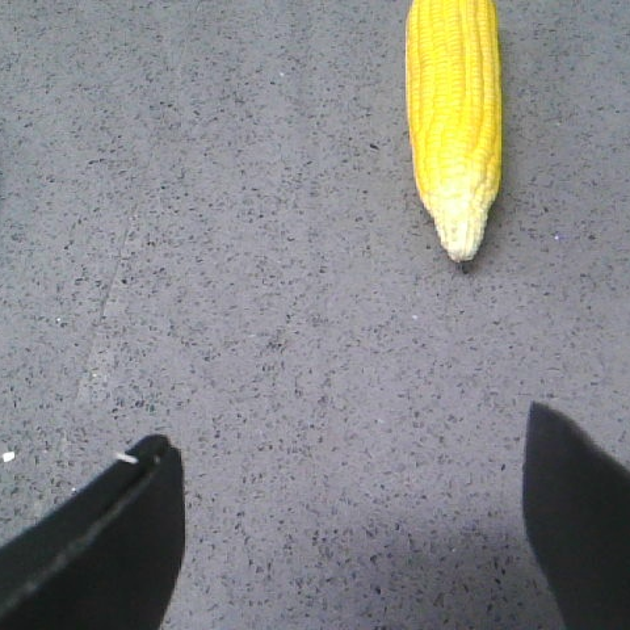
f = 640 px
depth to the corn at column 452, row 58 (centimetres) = 33.3
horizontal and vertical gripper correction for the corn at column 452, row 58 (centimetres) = right 5.0, up 7.0
